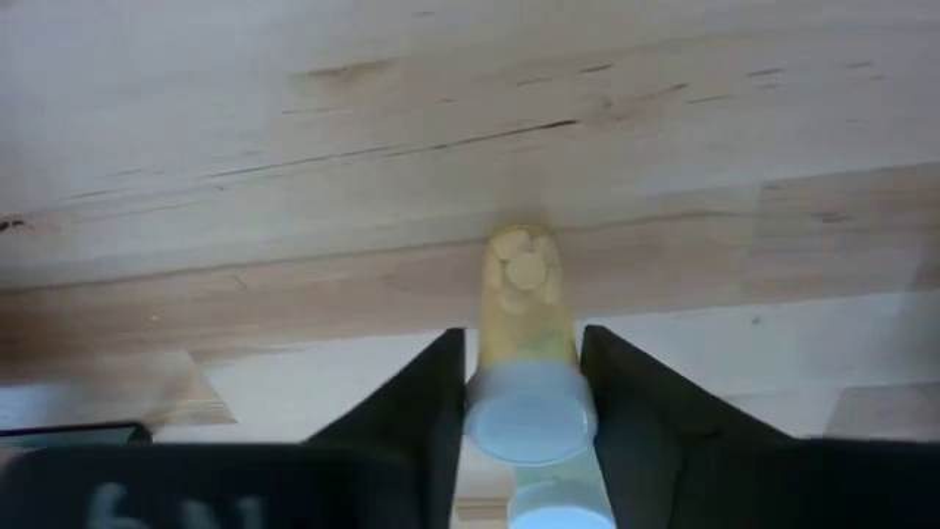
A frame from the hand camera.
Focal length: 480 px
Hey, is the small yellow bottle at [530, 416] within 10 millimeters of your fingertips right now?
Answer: Nope
